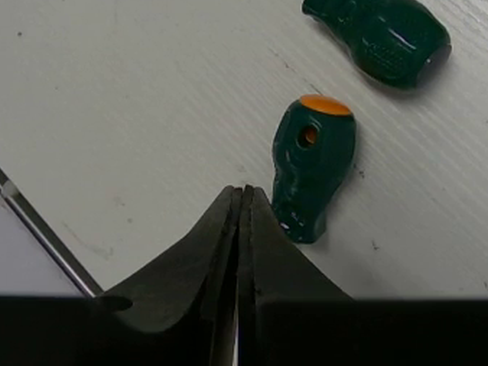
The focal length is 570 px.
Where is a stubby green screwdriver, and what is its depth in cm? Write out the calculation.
Pixel: (308, 165)
Endpoints: (271, 151), (342, 183)
Size in the image = √((342 - 271)² + (183 - 151)²) = 78 px
Real size ≈ 3.1 cm
Depth = focal length × real size / size in the image = 570 × 3.1 / 78 = 22.7 cm
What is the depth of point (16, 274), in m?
0.318
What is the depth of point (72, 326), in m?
0.033
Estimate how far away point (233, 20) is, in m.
0.265
